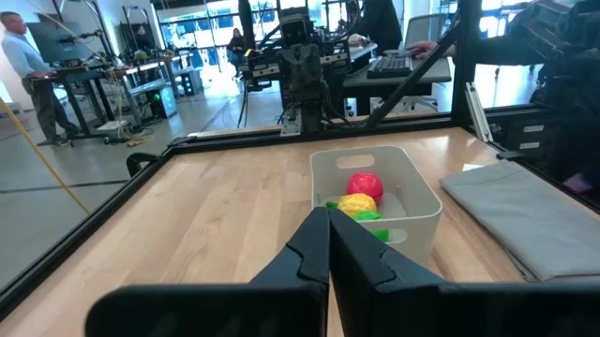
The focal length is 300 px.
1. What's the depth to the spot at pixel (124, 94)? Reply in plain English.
The spot at pixel (124, 94) sits 4.0 m from the camera.
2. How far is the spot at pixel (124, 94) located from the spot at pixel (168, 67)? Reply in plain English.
Measured point to point, the spot at pixel (124, 94) and the spot at pixel (168, 67) are 0.9 m apart.
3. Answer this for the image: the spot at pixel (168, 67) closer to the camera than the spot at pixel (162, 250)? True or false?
False
